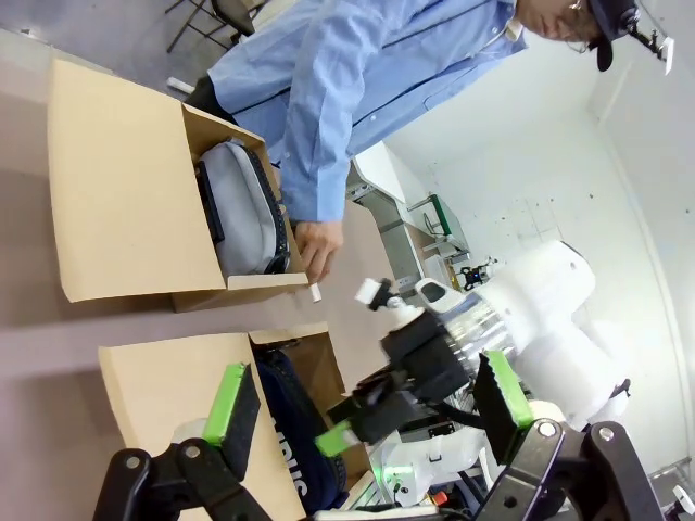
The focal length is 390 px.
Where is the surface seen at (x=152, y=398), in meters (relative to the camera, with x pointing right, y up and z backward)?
(-0.138, -0.094, -0.245)

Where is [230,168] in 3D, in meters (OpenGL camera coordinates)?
(-0.157, 0.131, -0.503)

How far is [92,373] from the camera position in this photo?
1.008 ft

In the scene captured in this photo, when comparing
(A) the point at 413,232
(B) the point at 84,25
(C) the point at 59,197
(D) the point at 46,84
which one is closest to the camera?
(C) the point at 59,197

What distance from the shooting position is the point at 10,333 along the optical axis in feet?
0.796

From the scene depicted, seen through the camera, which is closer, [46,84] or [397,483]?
[46,84]

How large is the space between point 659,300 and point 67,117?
379.6cm

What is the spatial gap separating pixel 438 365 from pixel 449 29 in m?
0.594

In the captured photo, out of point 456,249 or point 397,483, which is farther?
point 456,249

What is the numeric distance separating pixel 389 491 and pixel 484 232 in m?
2.824

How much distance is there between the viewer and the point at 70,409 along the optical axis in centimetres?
27.2

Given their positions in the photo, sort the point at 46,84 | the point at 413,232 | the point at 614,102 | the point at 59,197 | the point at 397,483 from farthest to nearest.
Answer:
the point at 614,102 → the point at 413,232 → the point at 397,483 → the point at 46,84 → the point at 59,197

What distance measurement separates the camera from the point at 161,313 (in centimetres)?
41.2

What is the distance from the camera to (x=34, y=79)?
0.314m

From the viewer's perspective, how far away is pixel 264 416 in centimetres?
37.5

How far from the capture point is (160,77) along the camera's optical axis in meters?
1.548

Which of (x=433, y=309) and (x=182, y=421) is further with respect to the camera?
(x=433, y=309)

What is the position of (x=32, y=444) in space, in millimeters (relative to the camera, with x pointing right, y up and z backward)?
(-260, -147, -224)

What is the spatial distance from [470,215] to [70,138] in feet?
11.367

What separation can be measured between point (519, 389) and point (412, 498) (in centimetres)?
104.5

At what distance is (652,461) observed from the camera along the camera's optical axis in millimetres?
2415

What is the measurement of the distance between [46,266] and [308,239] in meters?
0.369

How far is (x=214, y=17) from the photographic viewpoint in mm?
2060
